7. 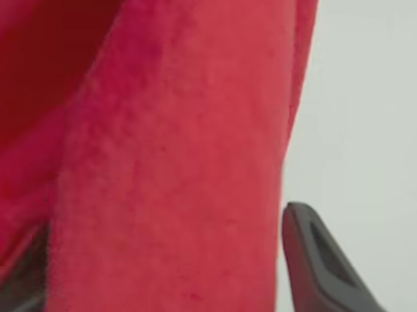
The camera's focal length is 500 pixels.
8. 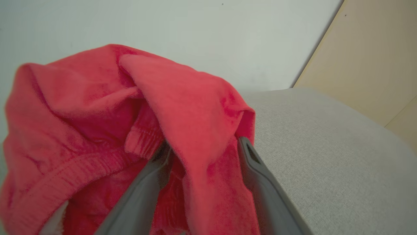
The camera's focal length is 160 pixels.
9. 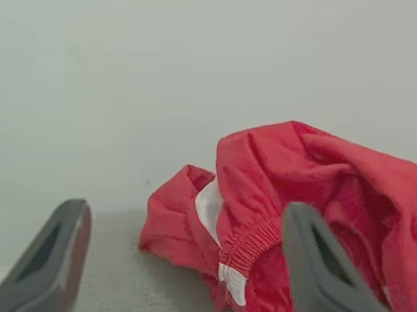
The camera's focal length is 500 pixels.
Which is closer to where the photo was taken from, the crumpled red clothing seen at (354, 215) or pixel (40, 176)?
The crumpled red clothing seen at (354, 215) is closest.
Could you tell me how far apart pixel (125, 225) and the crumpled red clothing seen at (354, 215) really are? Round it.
approx 23 cm
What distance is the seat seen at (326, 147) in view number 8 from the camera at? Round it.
The depth is 27 cm.
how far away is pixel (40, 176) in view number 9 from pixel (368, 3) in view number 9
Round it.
Best guess: 53 cm.
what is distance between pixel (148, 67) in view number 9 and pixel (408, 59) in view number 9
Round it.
40 cm or so.
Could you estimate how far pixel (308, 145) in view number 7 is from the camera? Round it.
59 cm or so.
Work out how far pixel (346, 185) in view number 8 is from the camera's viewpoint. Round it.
Looks like 21 cm.
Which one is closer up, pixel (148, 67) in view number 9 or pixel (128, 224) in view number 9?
Looks like pixel (128, 224) in view number 9.
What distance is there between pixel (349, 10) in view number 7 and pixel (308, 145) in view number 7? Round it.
Looks like 17 cm.
